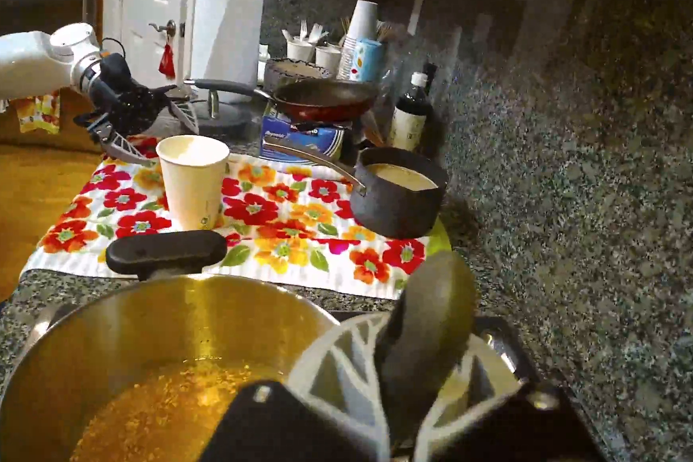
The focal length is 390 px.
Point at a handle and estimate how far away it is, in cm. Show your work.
Pixel: (161, 253)
Endpoints: (106, 261), (227, 247)
Size in pixels = √((227 - 106)² + (261 - 247)²) = 122 px
Actual size ≈ 8.3 cm
Depth = focal length · actual size / size in pixels = 390 · 8.3 / 122 = 26.5 cm
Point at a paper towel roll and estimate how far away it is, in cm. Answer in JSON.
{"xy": [228, 1], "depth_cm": 76.9}
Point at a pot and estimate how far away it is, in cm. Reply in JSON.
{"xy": [154, 324], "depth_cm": 22.8}
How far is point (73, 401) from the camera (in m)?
0.182
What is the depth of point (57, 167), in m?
1.890
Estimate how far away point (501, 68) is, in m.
0.648
